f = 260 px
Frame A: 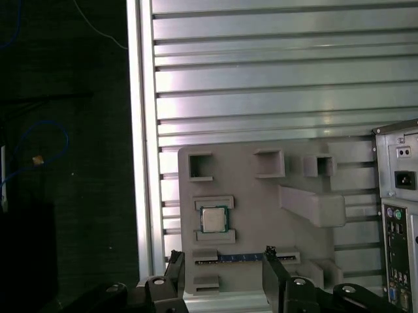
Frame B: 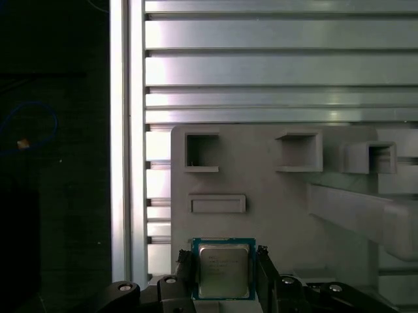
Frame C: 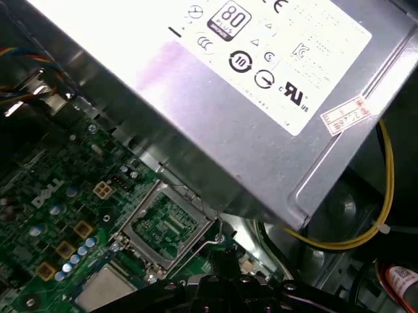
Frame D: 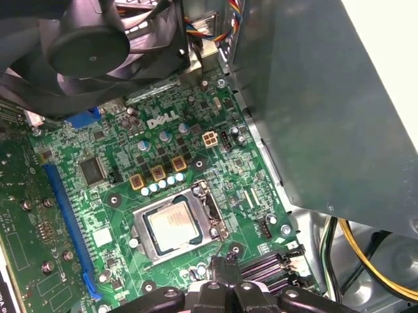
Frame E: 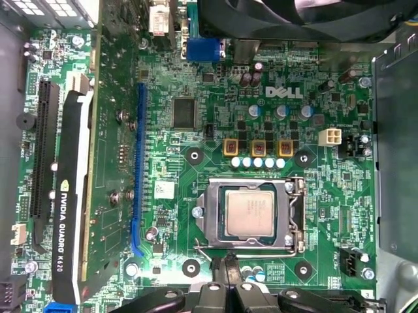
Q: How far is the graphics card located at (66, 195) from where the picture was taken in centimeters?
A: around 10.4 cm
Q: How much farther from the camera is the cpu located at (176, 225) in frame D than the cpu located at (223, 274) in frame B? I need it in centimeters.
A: 5.4 cm
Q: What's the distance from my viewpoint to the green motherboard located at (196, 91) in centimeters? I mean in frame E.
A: around 18.1 cm
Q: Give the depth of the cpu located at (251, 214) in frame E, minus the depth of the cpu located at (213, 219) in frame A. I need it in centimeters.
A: -18.3 cm
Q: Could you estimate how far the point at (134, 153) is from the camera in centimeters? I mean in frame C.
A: around 20.8 cm
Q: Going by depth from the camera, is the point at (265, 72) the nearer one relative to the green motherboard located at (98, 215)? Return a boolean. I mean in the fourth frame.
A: true
